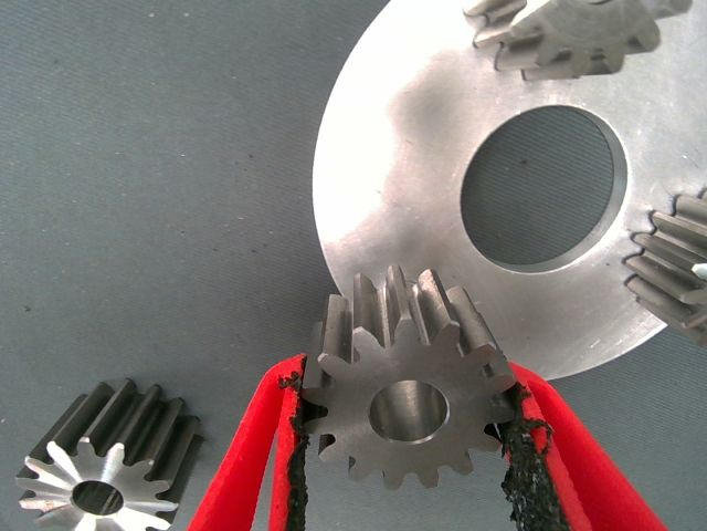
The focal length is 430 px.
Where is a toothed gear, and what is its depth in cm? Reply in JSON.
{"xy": [409, 373], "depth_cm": 8.0}
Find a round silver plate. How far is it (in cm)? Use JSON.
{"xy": [418, 99], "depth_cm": 11.9}
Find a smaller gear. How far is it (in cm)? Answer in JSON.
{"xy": [108, 469], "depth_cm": 13.6}
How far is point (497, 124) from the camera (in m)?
0.12
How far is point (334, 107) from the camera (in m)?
0.12
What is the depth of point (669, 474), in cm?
19.2
